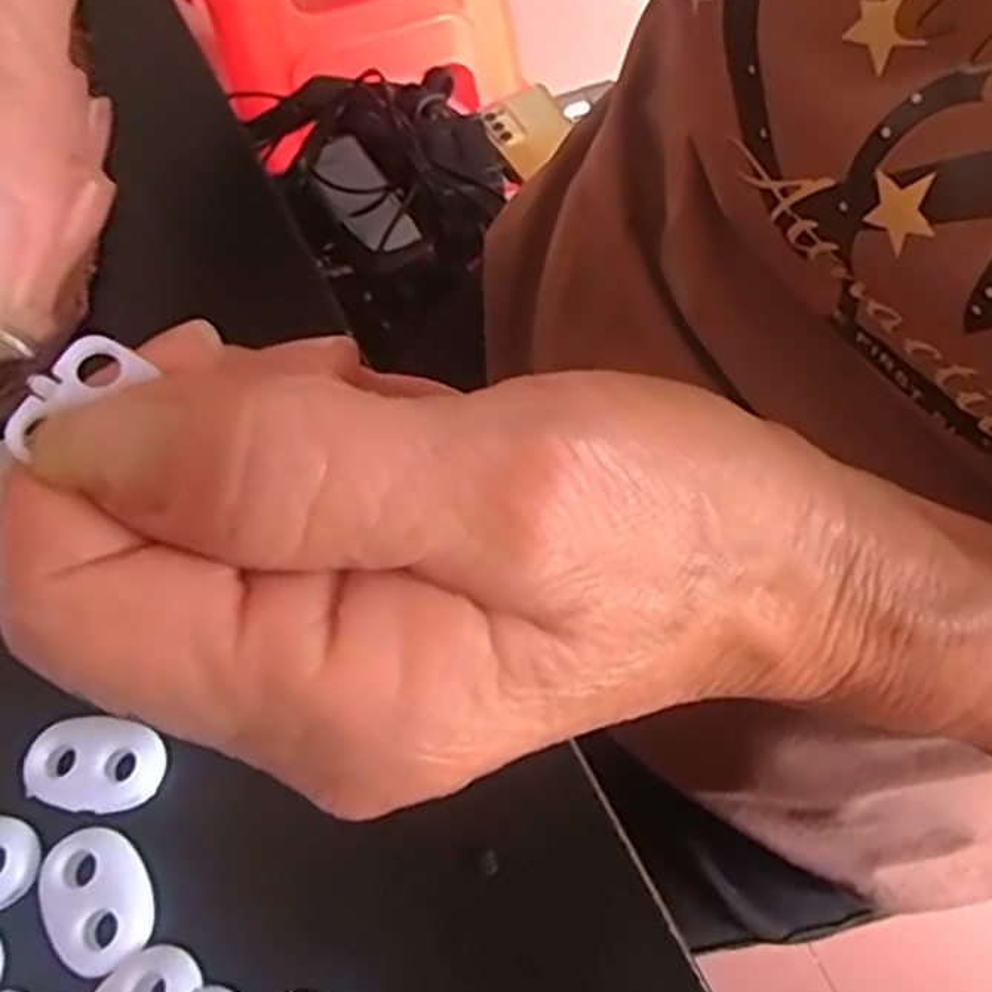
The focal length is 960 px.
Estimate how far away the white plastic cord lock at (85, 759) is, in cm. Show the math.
Edge pixels: (22, 765), (167, 765)
Real span ≈ 2.5 cm
Span in the image = 167 − 22 = 145 px
Depth = focal length × real span / span in the image = 960 × 2.5 / 145 = 16.6 cm
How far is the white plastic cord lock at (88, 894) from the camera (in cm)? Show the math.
Edge pixels: (95, 827), (95, 978)
Real span ≈ 2.4 cm
Span in the image = 978 − 827 = 151 px
Depth = focal length × real span / span in the image = 960 × 2.4 / 151 = 15.3 cm
